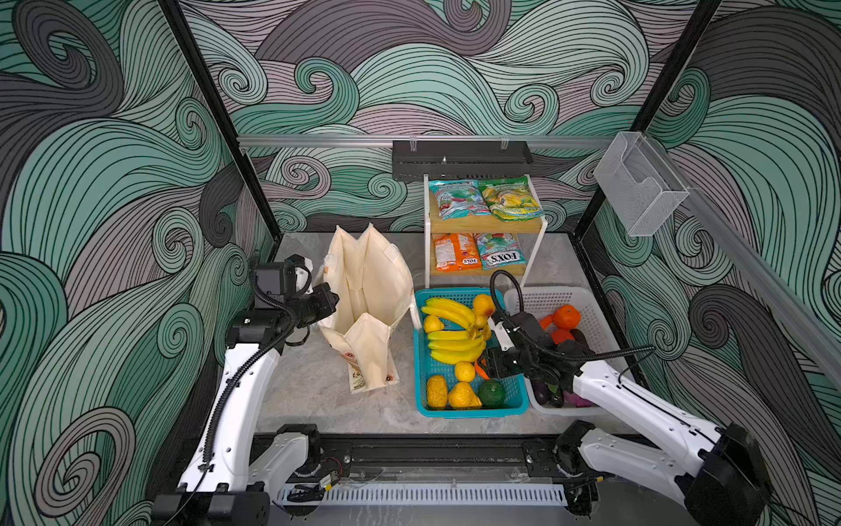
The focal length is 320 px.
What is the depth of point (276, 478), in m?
0.52
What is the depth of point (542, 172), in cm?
107.0
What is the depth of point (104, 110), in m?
0.58
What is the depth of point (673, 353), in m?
0.84
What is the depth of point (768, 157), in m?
0.61
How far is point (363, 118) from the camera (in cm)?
93.7
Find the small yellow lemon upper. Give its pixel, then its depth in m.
(432, 324), 0.939 m
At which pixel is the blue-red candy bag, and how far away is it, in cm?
(454, 199), 79.3 cm
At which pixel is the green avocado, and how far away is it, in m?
(491, 393), 0.800 m
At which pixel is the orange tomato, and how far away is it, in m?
(566, 317), 0.933 m
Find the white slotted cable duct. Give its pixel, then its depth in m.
(527, 492), 0.715 m
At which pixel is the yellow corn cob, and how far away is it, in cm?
(437, 391), 80.8 cm
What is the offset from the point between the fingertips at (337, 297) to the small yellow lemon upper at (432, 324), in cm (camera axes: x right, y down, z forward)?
23.6, 10.0, 18.6
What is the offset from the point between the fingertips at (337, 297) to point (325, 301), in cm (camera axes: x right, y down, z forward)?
0.2, -0.5, -10.8
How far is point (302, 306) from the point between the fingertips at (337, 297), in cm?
15.0
